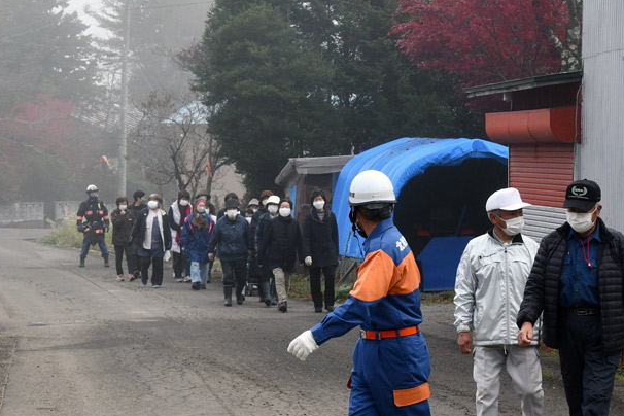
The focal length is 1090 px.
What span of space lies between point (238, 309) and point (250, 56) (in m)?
12.9

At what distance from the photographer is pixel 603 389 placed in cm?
673

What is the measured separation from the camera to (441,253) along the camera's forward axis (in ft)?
70.9

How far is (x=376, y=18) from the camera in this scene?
30.2 m

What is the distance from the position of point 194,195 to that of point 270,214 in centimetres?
1532

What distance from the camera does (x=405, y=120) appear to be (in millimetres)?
28863

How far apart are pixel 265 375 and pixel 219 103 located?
21798 millimetres

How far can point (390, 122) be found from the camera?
2904 cm

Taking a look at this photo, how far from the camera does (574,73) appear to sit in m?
14.3

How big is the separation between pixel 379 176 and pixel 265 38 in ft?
80.6

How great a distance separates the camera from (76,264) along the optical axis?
95.5ft

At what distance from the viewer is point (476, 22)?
23800 mm

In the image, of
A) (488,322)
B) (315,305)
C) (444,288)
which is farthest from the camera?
(444,288)

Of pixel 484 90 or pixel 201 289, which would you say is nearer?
pixel 484 90

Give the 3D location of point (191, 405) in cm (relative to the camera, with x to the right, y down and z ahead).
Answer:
(-107, 175, 975)

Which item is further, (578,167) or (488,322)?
(578,167)

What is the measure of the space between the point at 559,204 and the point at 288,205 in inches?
208

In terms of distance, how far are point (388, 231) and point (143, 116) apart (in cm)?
4664

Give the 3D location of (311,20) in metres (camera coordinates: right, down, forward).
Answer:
(-0.01, -5.52, 31.92)

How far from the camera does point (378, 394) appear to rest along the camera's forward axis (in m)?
5.74

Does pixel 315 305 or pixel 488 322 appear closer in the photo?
pixel 488 322

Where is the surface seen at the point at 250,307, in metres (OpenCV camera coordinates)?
(-1.05, 1.71, 18.80)

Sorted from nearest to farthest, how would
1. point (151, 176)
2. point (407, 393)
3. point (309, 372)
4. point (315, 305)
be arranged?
point (407, 393) → point (309, 372) → point (315, 305) → point (151, 176)
